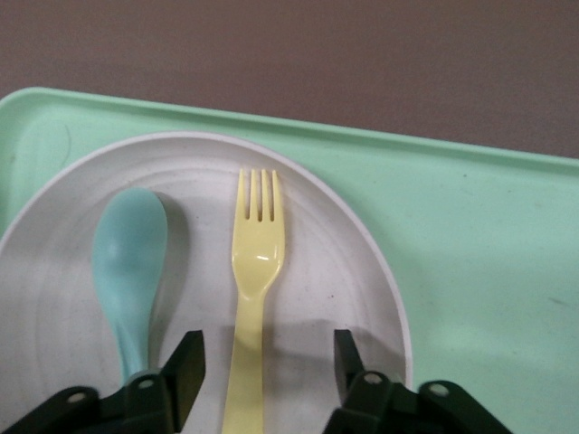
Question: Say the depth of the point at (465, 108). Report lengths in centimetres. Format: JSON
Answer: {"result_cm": 16.2}

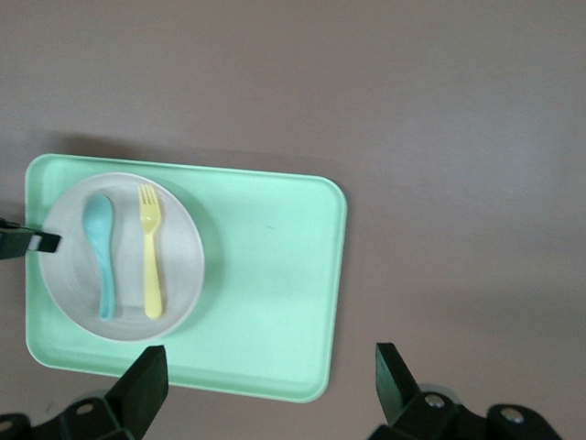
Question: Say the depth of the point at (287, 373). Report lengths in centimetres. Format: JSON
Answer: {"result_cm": 41.9}

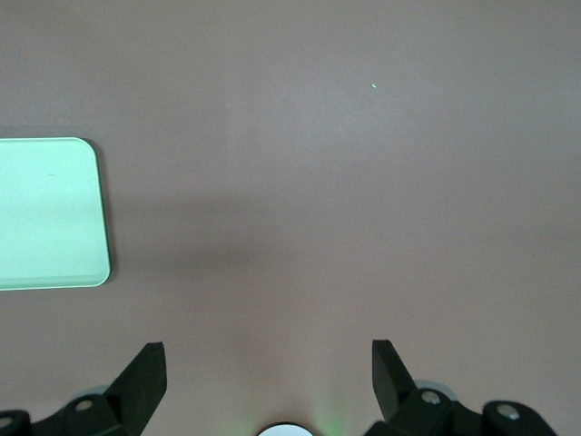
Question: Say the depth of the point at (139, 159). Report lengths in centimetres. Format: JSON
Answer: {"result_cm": 60.2}

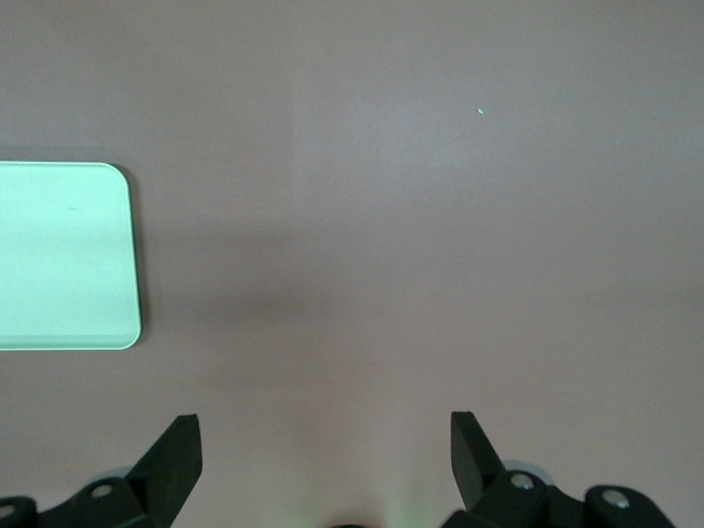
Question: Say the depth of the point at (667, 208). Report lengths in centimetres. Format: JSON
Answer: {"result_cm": 60.9}

